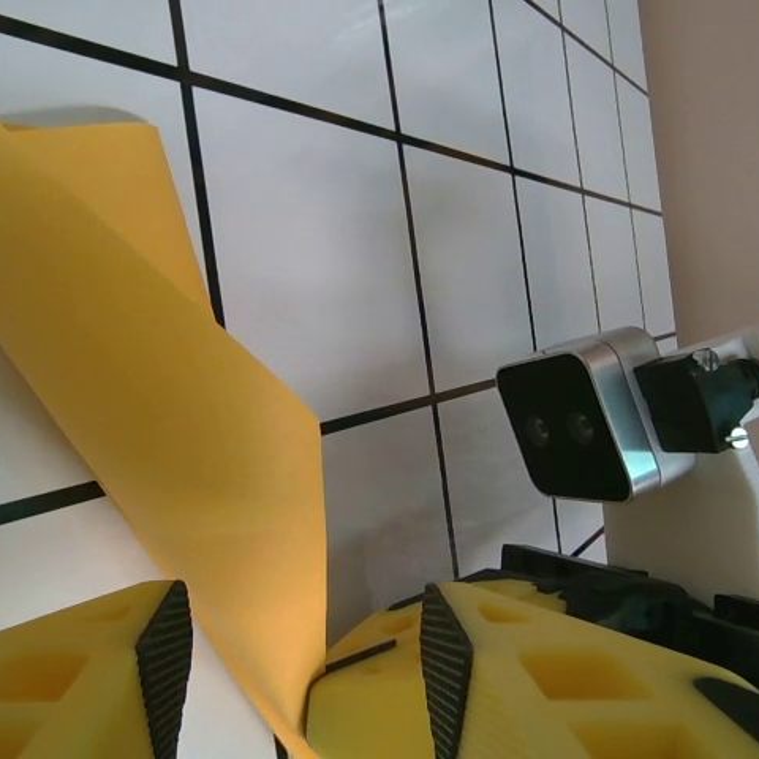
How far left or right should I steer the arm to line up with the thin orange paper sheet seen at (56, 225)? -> 4.6 centimeters left
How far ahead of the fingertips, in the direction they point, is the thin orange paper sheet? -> 4.7 centimeters
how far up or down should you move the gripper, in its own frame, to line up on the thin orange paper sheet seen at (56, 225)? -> 4.7 centimeters up
